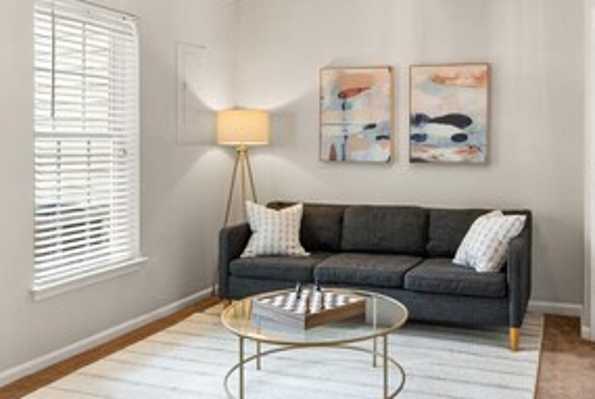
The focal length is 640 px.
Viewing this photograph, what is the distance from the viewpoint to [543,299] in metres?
4.88

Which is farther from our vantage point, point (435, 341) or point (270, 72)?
point (270, 72)

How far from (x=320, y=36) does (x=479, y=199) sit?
195 cm

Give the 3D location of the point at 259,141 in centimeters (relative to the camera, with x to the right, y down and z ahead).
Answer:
(-29, -50, 536)

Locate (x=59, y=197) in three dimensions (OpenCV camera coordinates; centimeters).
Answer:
(-144, -3, 413)

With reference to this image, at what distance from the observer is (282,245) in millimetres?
4949

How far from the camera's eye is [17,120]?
12.3ft

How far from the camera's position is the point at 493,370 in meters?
3.67

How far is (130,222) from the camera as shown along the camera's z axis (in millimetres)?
4729

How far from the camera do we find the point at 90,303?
436cm

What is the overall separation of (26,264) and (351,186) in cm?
260

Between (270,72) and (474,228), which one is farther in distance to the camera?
(270,72)

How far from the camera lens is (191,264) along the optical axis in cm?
536

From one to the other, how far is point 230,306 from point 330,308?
64 centimetres

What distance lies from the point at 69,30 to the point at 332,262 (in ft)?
7.59

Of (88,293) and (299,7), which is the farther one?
(299,7)

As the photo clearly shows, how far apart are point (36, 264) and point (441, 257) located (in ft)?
8.95

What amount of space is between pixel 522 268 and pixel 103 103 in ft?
9.78

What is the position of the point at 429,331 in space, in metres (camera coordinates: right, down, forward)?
(0.92, 0.89, 4.42)

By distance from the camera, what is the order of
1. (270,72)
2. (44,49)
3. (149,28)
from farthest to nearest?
(270,72), (149,28), (44,49)

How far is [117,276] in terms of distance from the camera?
459 centimetres

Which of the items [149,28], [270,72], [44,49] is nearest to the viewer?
[44,49]

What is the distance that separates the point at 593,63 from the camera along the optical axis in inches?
157
